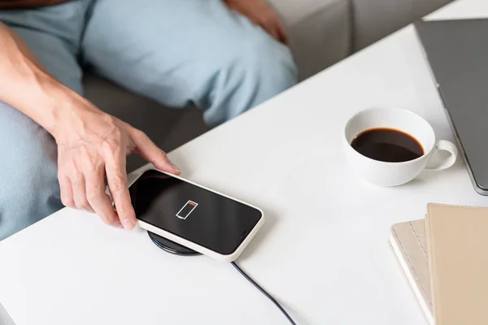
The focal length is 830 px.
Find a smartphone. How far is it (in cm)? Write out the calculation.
Pixel: (193, 214)
Endpoints: (128, 188), (252, 237)
Apparent size = √((252 - 128)² + (237 - 188)²) = 133 px
Actual size ≈ 13.7 cm
Depth = focal length · actual size / apparent size = 830 · 13.7 / 133 = 85.5 cm
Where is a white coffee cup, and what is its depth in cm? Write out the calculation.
Pixel: (403, 125)
Endpoints: (343, 139), (457, 153)
Apparent size = √((457 - 343)² + (153 - 139)²) = 115 px
Actual size ≈ 12.0 cm
Depth = focal length · actual size / apparent size = 830 · 12.0 / 115 = 86.6 cm
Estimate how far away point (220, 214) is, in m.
0.851
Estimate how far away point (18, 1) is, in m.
1.129
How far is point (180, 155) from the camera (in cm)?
93.1
